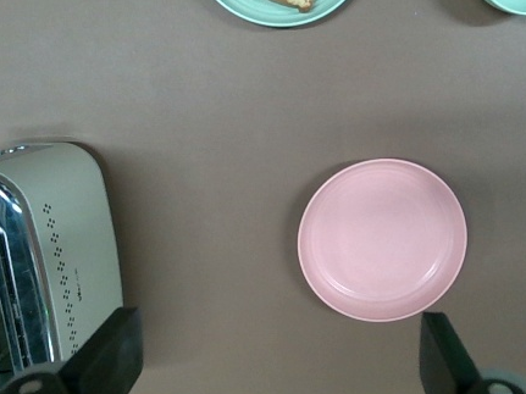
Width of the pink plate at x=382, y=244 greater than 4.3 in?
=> yes
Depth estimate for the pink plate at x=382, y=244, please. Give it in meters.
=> The camera is 0.570 m from the pink plate at x=382, y=244.
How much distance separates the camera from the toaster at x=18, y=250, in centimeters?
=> Roughly 37.8 cm from the viewpoint.
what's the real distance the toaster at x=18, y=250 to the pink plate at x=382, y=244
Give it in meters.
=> Best guess: 0.375 m.
